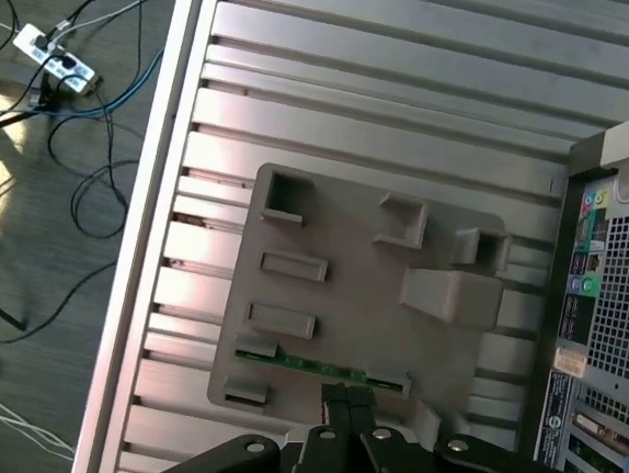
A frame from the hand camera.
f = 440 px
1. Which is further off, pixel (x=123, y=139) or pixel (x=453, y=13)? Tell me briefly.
Pixel (x=123, y=139), I'd say.
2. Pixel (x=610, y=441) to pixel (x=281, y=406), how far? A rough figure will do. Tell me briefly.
My estimate is 240 millimeters.
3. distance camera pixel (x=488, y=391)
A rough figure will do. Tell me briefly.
Roughly 371 millimeters.
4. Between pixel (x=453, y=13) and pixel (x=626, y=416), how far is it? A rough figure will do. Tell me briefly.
That's roughly 342 millimeters.
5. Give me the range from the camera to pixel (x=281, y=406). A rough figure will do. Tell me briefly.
Close to 360 millimeters.
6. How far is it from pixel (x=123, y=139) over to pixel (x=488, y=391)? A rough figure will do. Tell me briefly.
Around 1150 millimeters, point to point.
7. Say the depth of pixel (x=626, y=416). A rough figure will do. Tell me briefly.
Pixel (x=626, y=416) sits about 271 millimeters away.
